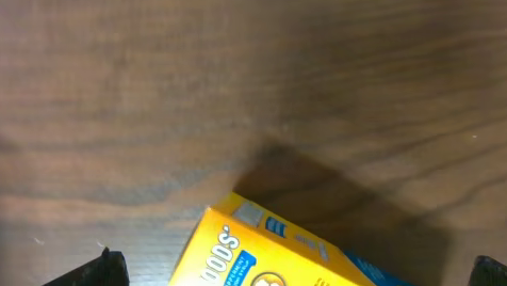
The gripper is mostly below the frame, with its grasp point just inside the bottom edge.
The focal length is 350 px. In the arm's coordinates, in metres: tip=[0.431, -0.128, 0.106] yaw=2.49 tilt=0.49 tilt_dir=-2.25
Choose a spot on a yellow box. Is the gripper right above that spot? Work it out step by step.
Yellow box: pixel (259, 270)
Going straight down, the gripper lands at: (294, 238)
Error right in the picture ≈ -0.016 m
Error up in the picture ≈ -0.012 m
Picture right, in the arm's axes = (cos(yaw), sin(yaw)) = (cos(2.49), sin(2.49)) = (-0.795, 0.606)
Picture up, in the arm's axes = (-sin(yaw), cos(yaw)) = (-0.606, -0.795)
Move = error right * picture right + error up * picture up = -0.016 * (-0.795, 0.606) + (-0.012) * (-0.606, -0.795) = (0.020, 0.000) m
Target = tip + move = (0.431, -0.128) + (0.020, 0.000) = (0.451, -0.128) m
Length of the move = sqrt(0.020^2 + 0.000^2) = 0.02000 m
Lined up (within 0.02 m)? 0.02000 >= 0.02, so no
